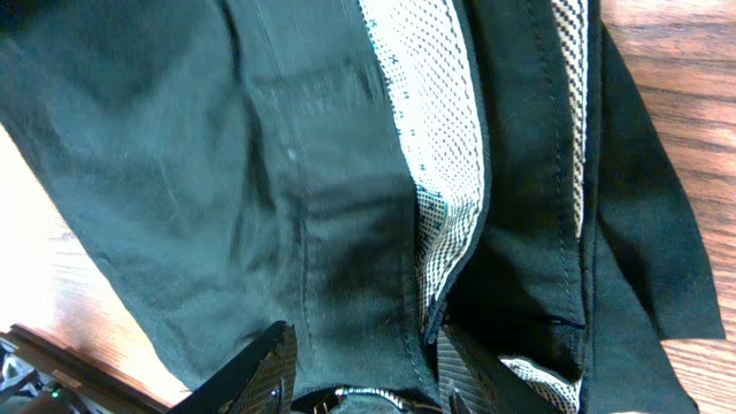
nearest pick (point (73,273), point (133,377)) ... point (73,273)
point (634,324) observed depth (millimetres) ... 123
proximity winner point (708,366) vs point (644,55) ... point (644,55)
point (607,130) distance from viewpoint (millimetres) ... 110
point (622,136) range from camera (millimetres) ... 110
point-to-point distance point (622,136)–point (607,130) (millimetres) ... 5
